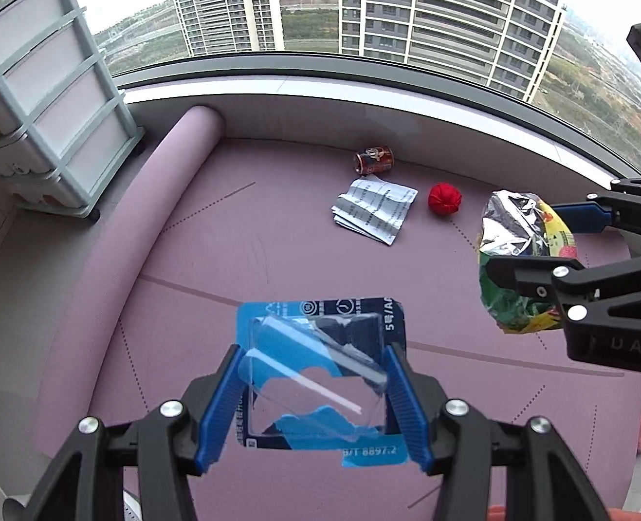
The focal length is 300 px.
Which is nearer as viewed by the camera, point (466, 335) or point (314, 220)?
point (466, 335)

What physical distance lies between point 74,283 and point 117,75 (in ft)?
2.905

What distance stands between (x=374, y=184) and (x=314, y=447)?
0.676 m

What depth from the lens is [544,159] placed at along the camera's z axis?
593 mm

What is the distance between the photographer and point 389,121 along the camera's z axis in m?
0.678

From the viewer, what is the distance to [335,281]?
0.619 metres

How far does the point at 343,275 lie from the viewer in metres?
0.625

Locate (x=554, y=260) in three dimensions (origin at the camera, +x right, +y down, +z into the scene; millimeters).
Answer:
(101, -2, 100)

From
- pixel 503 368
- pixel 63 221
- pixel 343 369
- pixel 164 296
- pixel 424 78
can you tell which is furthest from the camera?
pixel 63 221

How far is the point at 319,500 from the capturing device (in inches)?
16.17

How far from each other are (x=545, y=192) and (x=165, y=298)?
1060 mm

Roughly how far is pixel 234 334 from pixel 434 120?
0.673 metres

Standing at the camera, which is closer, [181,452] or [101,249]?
[181,452]

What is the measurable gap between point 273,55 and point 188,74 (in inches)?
11.24

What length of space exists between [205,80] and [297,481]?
106.8cm

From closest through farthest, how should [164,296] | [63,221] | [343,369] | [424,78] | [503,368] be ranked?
[343,369]
[503,368]
[164,296]
[424,78]
[63,221]

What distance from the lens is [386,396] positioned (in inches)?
4.42

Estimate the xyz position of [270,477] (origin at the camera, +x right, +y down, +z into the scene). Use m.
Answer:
(-0.090, 0.396, 0.433)

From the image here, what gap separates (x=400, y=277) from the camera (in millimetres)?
620

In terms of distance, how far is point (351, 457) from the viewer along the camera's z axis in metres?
0.104

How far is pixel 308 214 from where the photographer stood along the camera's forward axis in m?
0.700

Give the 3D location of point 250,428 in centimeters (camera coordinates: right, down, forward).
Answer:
(-3.0, 7.1, 11.0)

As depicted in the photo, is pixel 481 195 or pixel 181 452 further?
pixel 481 195
